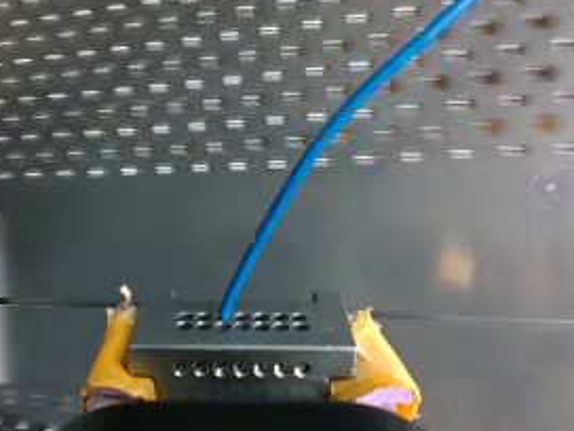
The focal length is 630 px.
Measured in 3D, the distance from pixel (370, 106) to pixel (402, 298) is 3.4 inches.
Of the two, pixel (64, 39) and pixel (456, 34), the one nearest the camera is pixel (456, 34).
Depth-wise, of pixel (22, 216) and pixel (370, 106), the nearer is pixel (370, 106).
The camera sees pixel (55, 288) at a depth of 13.3 inches.
